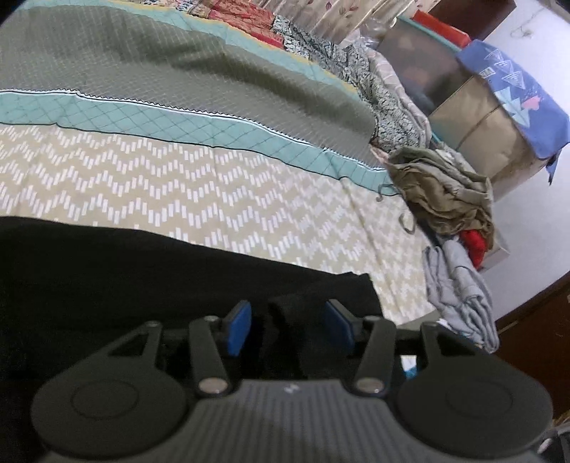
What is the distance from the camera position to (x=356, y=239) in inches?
15.27

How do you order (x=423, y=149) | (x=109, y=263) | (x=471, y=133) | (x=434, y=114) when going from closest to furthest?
1. (x=109, y=263)
2. (x=423, y=149)
3. (x=471, y=133)
4. (x=434, y=114)

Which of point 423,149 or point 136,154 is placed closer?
point 136,154

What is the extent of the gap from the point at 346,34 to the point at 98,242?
144.3cm

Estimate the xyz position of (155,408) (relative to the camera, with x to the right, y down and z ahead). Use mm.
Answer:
(-32, 38, 48)

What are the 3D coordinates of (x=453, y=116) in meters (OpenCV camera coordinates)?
(0.563, -0.456, 0.737)

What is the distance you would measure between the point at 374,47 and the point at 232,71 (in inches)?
43.01

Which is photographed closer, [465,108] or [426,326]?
[426,326]

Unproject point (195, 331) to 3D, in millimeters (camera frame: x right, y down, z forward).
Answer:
(-35, 30, 87)

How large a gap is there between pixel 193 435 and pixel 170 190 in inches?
10.25

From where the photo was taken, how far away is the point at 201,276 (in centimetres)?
20.5

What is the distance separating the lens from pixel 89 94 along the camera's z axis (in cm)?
25.1

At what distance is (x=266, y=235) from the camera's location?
0.949 feet

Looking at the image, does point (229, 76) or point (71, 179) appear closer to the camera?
point (71, 179)

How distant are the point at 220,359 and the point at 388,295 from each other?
1.054ft

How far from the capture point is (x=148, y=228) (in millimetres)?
220

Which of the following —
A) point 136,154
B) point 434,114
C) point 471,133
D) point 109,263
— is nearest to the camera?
point 109,263

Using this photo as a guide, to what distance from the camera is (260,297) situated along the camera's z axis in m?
0.226

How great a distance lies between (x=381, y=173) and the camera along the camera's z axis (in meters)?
0.616

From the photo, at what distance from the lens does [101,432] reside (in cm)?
3.6

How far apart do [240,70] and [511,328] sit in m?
1.883

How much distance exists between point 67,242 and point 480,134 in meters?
1.012

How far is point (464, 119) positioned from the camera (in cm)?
70.8
